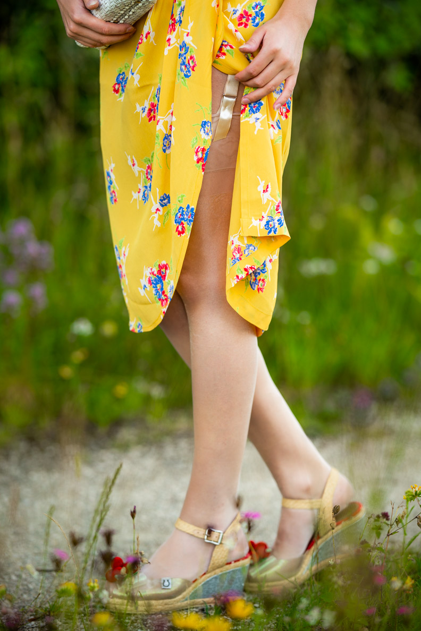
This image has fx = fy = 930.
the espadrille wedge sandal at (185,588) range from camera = 1.4 metres
